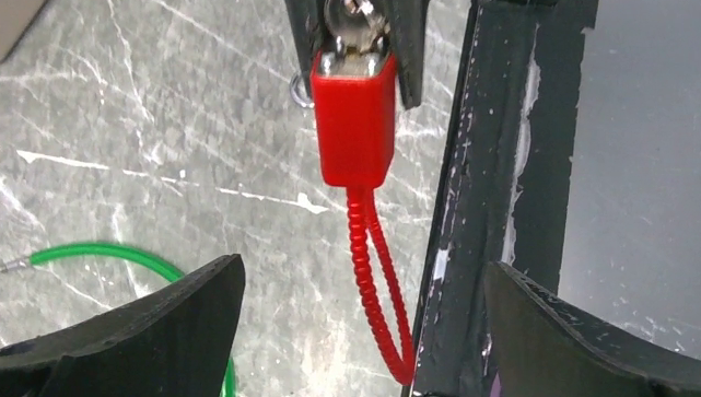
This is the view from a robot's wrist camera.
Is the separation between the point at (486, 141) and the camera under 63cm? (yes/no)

Yes

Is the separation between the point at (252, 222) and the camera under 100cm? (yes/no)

Yes

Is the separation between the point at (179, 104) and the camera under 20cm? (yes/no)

No

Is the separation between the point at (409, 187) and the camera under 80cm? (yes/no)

Yes

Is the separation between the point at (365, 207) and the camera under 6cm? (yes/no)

No

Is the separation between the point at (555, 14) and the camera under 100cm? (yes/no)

Yes

